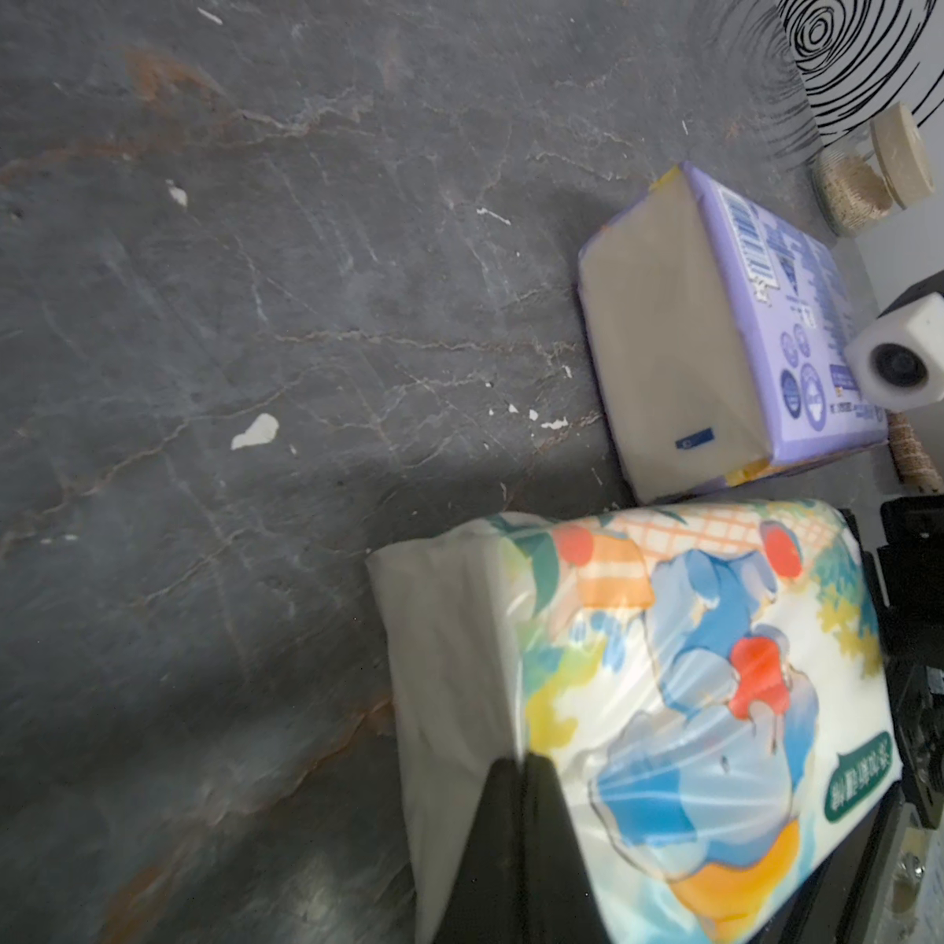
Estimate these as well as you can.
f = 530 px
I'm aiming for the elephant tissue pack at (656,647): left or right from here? right
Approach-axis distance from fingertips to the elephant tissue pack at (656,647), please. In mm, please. 21 millimeters
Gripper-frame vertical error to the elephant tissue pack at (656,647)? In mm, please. up by 9 millimeters
